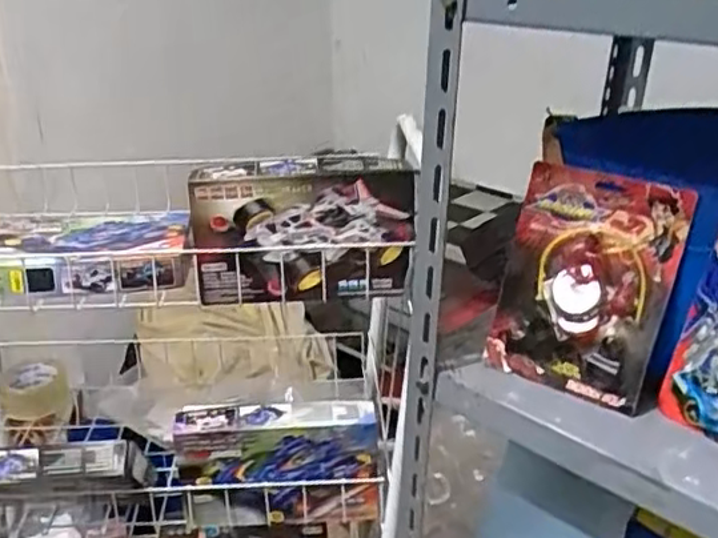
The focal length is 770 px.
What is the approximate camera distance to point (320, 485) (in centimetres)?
90.2

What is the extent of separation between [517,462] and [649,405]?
0.281 metres

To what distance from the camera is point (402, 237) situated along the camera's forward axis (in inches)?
31.64

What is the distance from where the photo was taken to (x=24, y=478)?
32.86 inches

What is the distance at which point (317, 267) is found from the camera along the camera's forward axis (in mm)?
824

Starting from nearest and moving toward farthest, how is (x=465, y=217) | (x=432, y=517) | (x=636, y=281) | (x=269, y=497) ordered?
(x=636, y=281), (x=269, y=497), (x=432, y=517), (x=465, y=217)

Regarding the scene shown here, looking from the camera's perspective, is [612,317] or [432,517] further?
[432,517]

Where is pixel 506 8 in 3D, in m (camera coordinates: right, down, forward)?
(0.118, -0.208, 0.618)

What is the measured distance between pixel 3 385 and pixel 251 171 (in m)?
0.653

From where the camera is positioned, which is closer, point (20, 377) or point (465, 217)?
point (20, 377)

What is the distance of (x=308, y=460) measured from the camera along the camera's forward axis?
2.903 ft

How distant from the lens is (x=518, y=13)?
2.087 ft

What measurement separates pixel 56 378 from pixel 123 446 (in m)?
0.382

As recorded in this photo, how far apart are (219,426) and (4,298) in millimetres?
284

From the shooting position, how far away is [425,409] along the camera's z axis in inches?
31.53

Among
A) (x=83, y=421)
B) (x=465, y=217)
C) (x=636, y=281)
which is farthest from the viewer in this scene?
(x=465, y=217)

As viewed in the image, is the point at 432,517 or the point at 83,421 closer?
the point at 83,421

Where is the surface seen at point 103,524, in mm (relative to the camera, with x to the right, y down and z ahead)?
(-381, 380, 1120)

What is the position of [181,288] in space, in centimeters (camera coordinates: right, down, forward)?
(-20.3, 2.2, 86.9)

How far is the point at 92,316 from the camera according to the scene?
115.7cm

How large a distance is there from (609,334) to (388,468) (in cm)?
31.4

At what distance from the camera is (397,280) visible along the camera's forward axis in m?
0.829

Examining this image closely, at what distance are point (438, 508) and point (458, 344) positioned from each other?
763 mm
